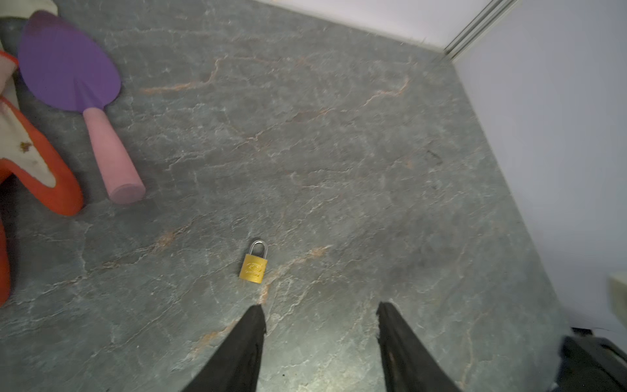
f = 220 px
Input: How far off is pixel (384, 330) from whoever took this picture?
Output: ~9.3cm.
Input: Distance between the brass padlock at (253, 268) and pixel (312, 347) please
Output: ~10.7cm.
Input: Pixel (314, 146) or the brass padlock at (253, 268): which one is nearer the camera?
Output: The brass padlock at (253, 268).
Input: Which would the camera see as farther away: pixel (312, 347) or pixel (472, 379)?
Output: Pixel (472, 379).
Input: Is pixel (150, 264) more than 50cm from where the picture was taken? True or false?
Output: False.
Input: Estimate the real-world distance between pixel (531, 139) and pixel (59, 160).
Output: ~79.5cm.
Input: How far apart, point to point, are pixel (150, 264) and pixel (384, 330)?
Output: ~22.4cm.
